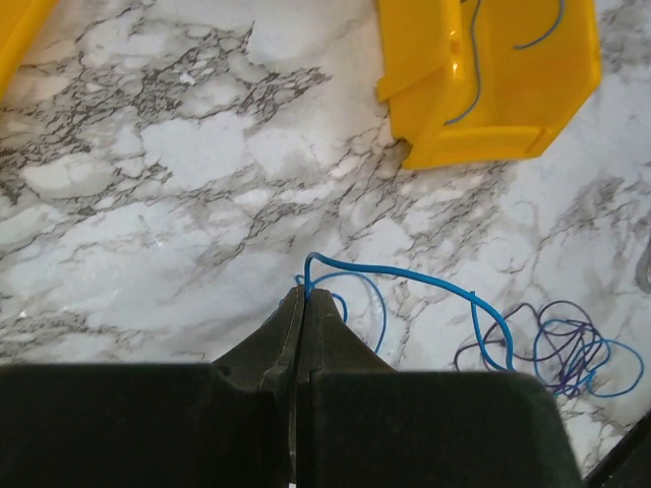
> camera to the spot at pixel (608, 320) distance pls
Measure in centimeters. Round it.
The spot at pixel (608, 320) lies at roughly 36 cm from the camera.
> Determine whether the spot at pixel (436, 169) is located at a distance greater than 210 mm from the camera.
yes
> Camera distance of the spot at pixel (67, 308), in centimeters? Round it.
The spot at pixel (67, 308) lies at roughly 20 cm from the camera.
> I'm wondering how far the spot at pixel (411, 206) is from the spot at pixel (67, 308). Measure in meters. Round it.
Taking depth into account, the spot at pixel (67, 308) and the spot at pixel (411, 206) are 0.22 m apart.
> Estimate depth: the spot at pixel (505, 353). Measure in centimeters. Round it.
Seen from the camera, the spot at pixel (505, 353) lies at a depth of 31 cm.
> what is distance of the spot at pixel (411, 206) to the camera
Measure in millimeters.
Looking through the camera, the spot at pixel (411, 206) is about 284 mm away.
